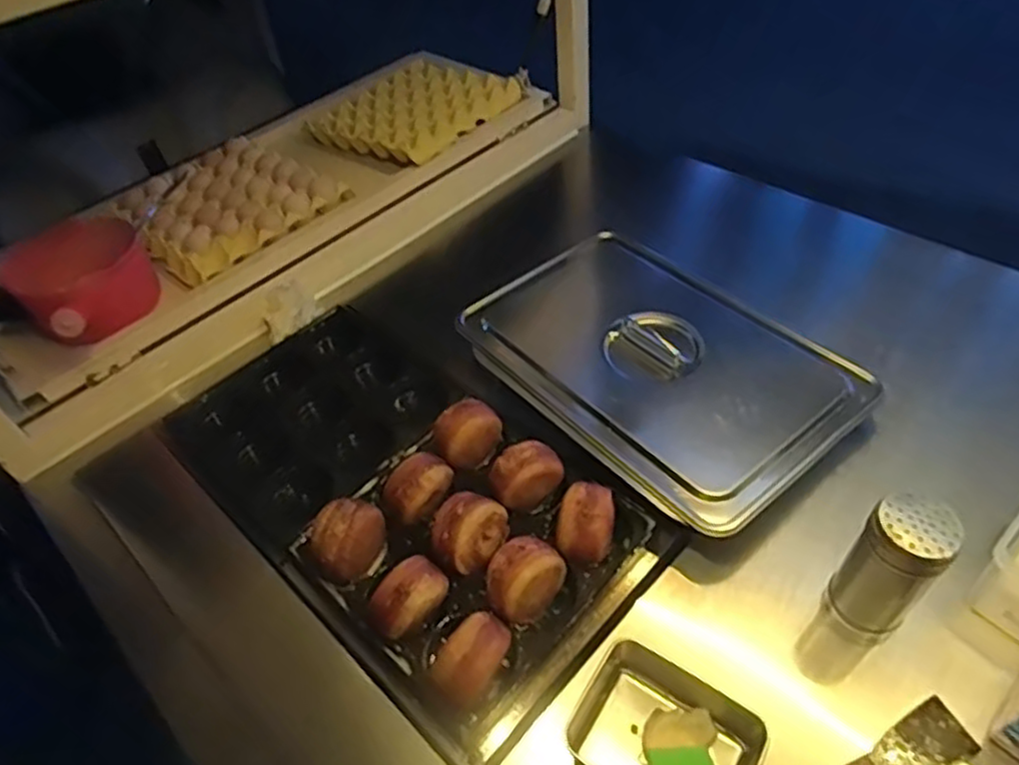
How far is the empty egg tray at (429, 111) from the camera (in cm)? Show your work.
Edges: (307, 127), (523, 79)
True span ≈ 40.3 cm
Span in the image = √((523 - 307)² + (127 - 79)²) = 221 px
Focal length ≈ 690 px
Depth = focal length · true span / span in the image = 690 · 40.3 / 221 = 125.8 cm
